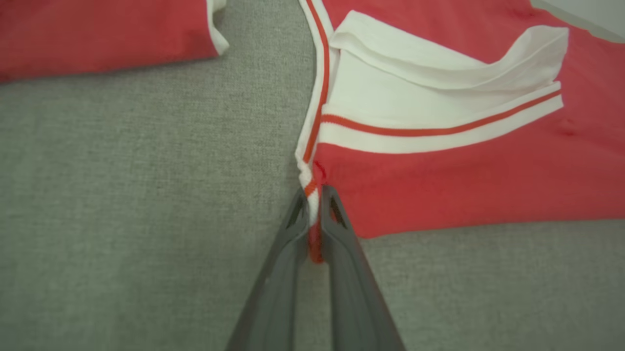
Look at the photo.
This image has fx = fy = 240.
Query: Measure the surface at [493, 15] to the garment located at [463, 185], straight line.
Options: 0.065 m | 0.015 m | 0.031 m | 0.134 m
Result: 0.134 m
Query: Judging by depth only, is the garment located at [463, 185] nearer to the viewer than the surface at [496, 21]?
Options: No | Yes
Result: Yes
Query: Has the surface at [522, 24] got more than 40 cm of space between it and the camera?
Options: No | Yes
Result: No
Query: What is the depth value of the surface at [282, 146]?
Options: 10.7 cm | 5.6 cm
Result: 10.7 cm
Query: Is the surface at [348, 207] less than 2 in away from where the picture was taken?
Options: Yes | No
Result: No
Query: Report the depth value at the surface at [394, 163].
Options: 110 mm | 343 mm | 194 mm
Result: 110 mm
